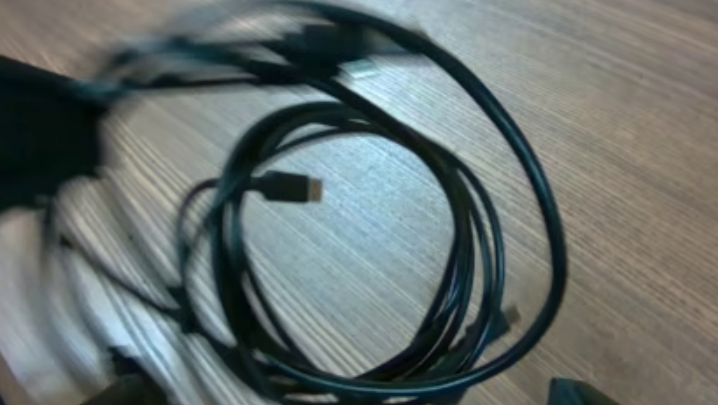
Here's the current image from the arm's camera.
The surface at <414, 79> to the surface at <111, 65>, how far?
0.293 metres.
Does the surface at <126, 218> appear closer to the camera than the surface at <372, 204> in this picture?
Nope.
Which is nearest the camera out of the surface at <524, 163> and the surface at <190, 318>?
The surface at <524, 163>.
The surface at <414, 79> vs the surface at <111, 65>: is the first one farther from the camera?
Nope.
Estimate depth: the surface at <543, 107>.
0.349 metres.
